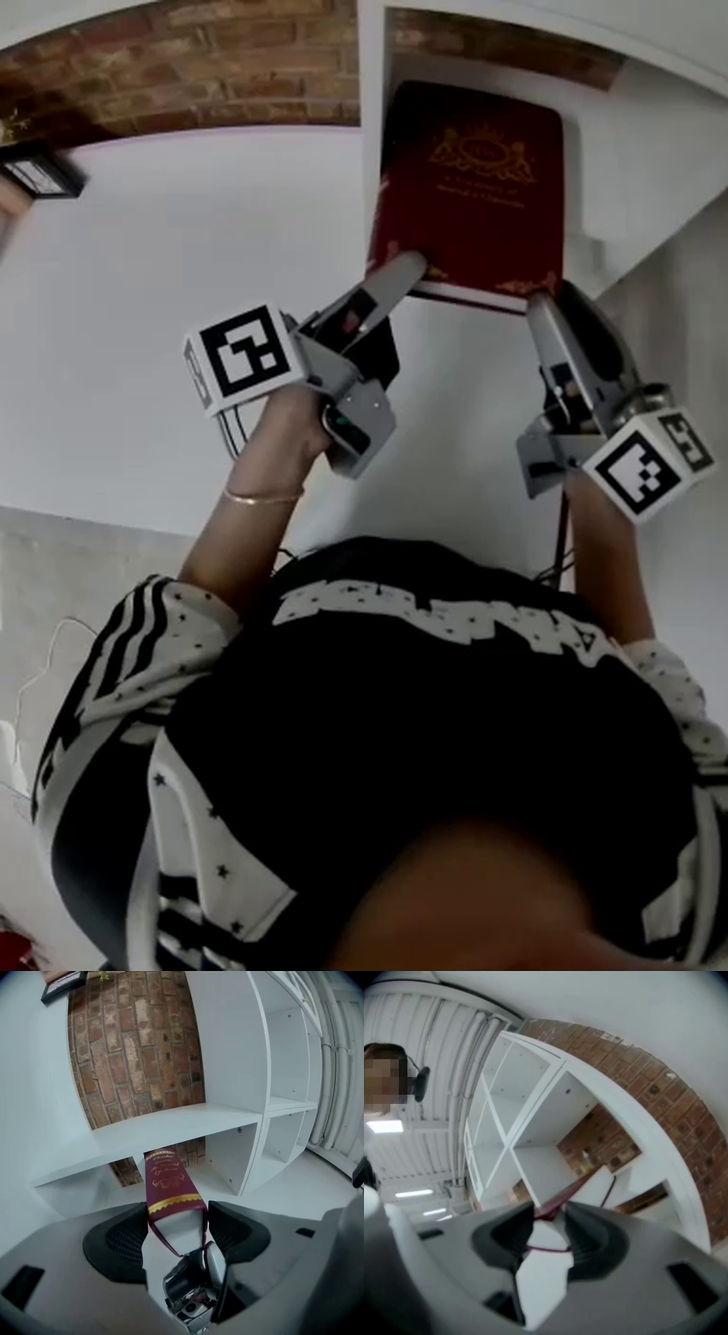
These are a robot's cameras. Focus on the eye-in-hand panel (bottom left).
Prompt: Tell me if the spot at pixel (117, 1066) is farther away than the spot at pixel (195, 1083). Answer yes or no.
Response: no

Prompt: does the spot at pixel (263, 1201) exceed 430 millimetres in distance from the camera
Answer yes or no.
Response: no

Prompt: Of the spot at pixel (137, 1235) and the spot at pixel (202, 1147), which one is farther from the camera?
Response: the spot at pixel (202, 1147)

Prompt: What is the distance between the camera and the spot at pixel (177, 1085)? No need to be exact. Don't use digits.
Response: three hundred twenty-three millimetres

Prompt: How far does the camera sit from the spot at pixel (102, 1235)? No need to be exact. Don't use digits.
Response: thirty-six millimetres

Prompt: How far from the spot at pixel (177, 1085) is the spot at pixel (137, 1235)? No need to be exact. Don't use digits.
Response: three hundred eighty-six millimetres

